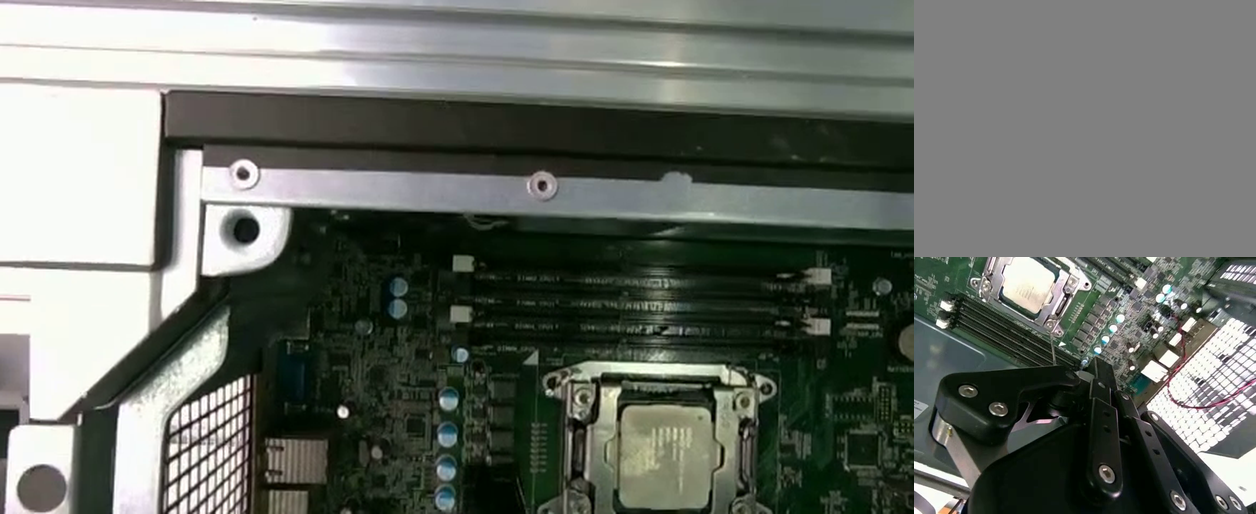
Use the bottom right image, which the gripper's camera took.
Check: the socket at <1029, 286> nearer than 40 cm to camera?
yes
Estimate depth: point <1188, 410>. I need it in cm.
16.7
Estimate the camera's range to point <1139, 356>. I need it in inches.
9.4
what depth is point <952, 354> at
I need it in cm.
21.2
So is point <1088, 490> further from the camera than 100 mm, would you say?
no
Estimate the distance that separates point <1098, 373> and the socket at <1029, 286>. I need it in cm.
12.1
